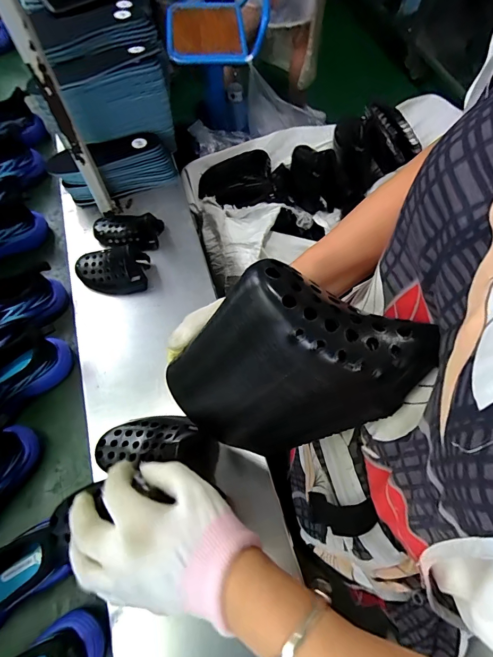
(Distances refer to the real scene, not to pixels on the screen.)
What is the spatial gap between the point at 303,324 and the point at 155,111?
66.1 cm

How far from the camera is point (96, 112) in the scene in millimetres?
622

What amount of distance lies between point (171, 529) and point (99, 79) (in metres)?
0.661

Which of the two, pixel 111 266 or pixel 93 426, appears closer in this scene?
pixel 93 426

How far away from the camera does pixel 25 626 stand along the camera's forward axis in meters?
0.462

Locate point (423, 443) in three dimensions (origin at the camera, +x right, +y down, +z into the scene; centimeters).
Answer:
(10.0, 6.5, 20.3)

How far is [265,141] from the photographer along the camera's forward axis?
98.4 centimetres

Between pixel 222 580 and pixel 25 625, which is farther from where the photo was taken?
pixel 25 625

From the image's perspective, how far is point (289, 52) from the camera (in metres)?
1.810

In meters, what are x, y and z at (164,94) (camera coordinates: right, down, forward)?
(-0.152, -0.436, 0.672)

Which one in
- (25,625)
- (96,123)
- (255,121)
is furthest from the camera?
(255,121)

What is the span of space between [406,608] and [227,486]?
248mm

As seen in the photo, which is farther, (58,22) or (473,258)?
(58,22)

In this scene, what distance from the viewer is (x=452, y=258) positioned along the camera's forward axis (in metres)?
0.182

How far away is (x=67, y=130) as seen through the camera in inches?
20.69

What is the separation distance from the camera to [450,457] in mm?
154

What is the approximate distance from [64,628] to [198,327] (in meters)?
0.396

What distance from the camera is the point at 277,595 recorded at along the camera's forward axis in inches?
8.85

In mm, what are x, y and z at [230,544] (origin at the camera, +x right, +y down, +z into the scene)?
(-10, 142, 238)

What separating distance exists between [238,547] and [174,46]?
1527 mm

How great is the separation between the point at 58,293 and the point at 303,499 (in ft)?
1.641

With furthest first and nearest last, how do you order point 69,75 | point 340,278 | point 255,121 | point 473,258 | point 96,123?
point 255,121 → point 96,123 → point 69,75 → point 340,278 → point 473,258

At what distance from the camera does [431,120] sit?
0.913 metres
